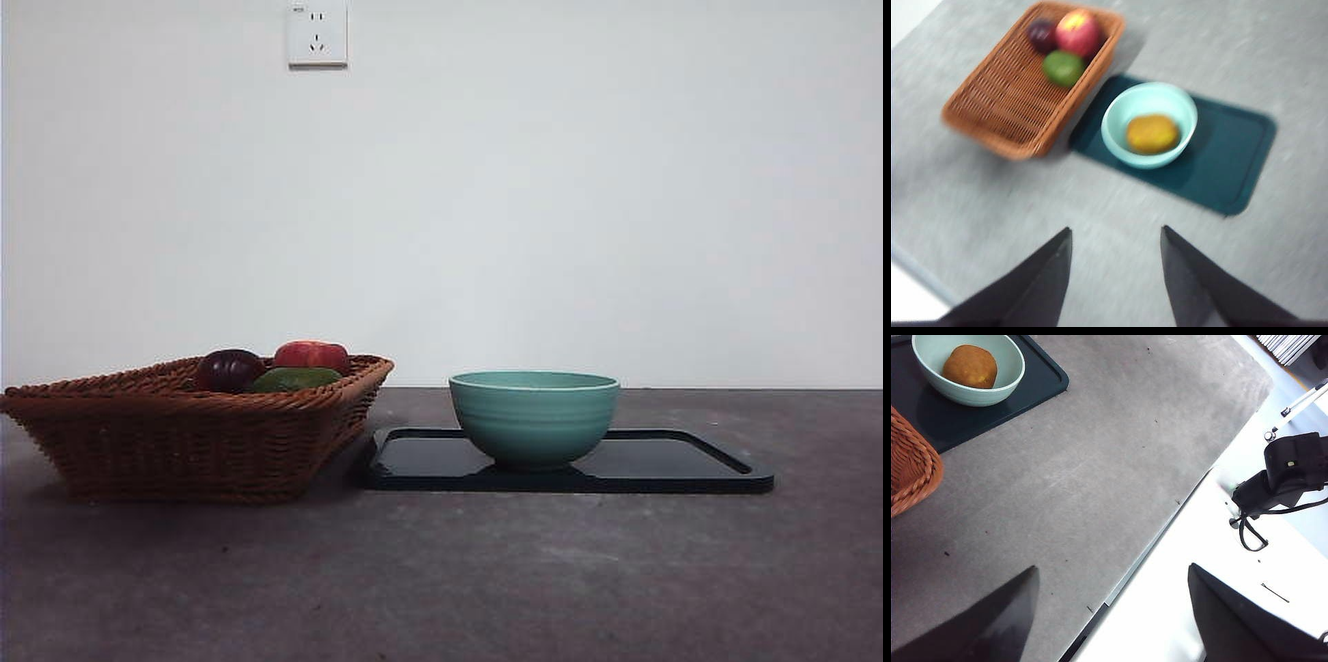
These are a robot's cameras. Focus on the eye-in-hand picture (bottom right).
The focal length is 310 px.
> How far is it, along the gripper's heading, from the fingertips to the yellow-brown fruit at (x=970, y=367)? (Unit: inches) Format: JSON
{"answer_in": 11.4}
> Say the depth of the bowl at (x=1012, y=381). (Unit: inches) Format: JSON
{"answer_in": 15.5}
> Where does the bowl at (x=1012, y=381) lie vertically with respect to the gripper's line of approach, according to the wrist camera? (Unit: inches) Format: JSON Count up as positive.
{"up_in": 2.9}
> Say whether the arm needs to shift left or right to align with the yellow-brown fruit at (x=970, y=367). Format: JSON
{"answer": "left"}
